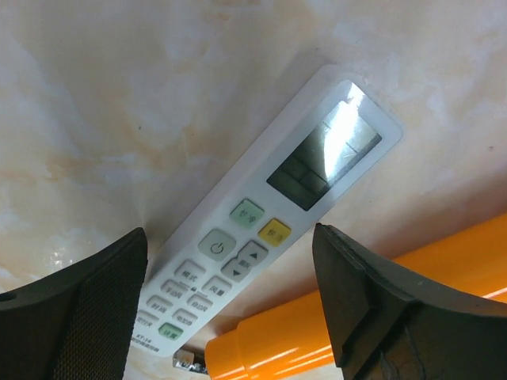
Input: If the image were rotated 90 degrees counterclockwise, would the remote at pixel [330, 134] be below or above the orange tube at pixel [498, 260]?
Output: below
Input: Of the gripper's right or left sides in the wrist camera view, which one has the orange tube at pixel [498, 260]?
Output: right
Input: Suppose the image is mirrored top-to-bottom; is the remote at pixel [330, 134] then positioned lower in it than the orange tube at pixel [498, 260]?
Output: yes
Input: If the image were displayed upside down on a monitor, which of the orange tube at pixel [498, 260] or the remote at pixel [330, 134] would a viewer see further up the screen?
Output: the orange tube
